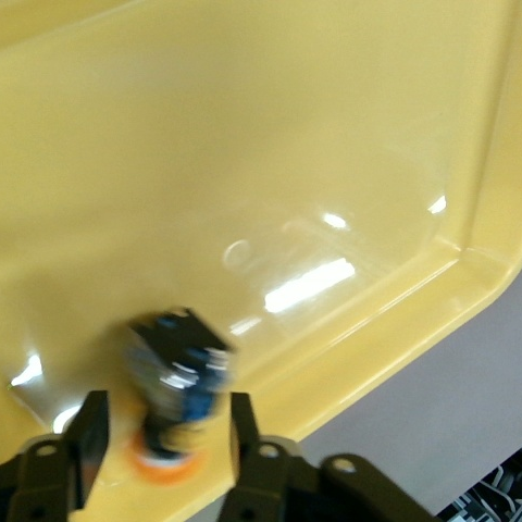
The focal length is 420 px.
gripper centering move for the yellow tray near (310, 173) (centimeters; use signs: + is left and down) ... [-6, -10]
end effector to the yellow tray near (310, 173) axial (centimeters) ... 4
